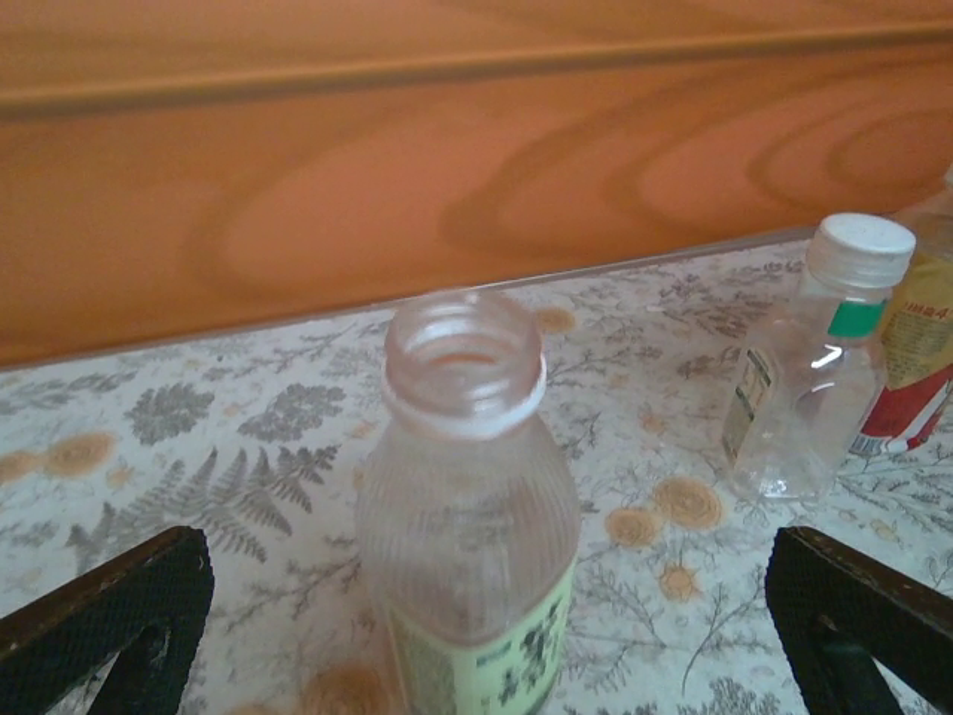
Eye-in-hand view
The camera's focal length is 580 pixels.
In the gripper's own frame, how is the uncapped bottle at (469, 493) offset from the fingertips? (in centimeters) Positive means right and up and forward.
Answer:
(-0.4, -2.1, 4.1)
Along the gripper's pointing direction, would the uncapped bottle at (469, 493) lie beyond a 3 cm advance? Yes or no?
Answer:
yes
